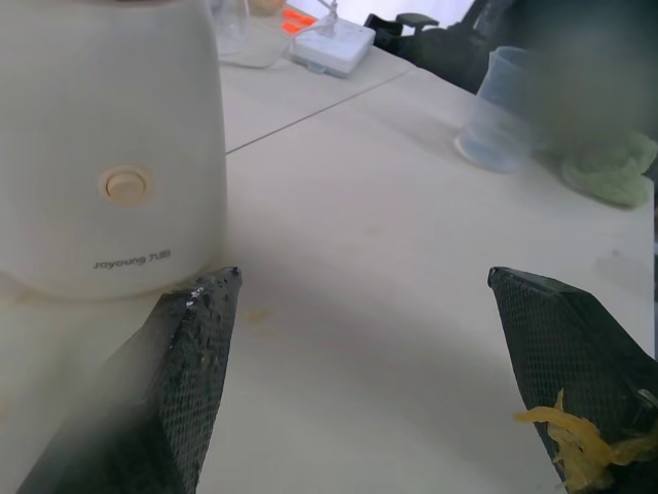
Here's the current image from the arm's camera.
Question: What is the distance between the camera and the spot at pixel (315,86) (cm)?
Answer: approx. 51.0 cm

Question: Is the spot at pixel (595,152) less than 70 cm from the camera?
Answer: yep

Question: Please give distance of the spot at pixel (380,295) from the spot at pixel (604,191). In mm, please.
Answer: approx. 364 mm

